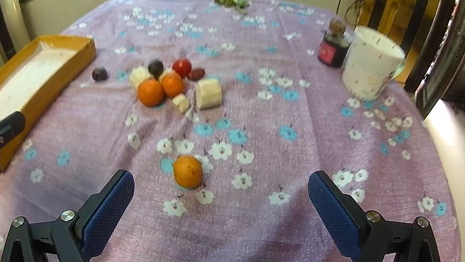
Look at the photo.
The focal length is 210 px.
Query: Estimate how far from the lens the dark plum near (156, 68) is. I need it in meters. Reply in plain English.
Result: Approximately 0.281 m.
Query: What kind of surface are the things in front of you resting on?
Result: A table with a purple floral tablecloth
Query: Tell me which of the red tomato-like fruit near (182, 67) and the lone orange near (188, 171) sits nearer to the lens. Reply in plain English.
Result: The lone orange is nearer.
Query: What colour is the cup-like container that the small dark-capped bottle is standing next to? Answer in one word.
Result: White
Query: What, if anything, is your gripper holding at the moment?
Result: My gripper is open and isn't holding anything.
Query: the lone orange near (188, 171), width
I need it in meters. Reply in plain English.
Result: Something like 0.028 m.
